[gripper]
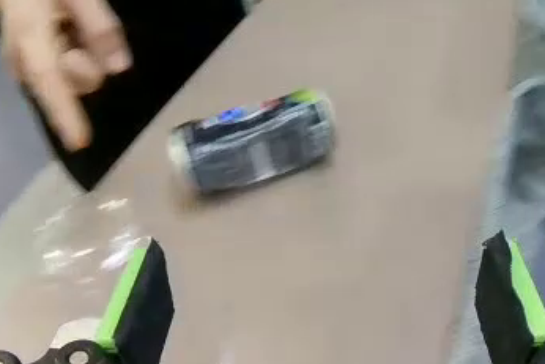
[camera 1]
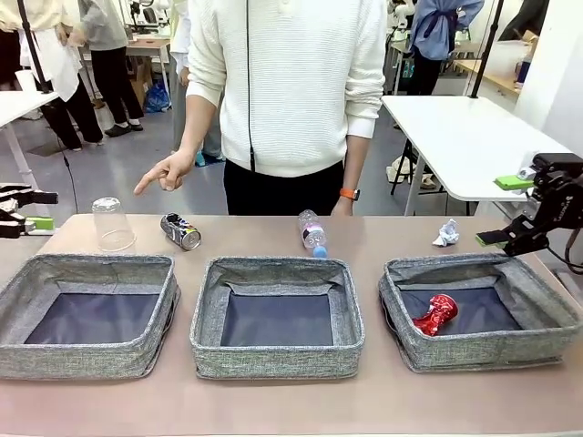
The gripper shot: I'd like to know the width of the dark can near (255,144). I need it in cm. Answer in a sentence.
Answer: I'd say 5.5cm.
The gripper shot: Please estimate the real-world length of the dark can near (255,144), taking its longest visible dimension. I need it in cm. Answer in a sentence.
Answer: I'd put the dark can near (255,144) at 11.5cm.
